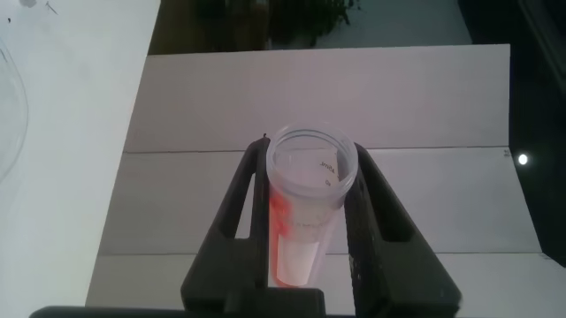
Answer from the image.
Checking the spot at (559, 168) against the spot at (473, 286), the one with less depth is the spot at (473, 286).
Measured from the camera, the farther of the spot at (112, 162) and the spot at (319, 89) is the spot at (319, 89).
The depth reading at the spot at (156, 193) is 1081 mm.
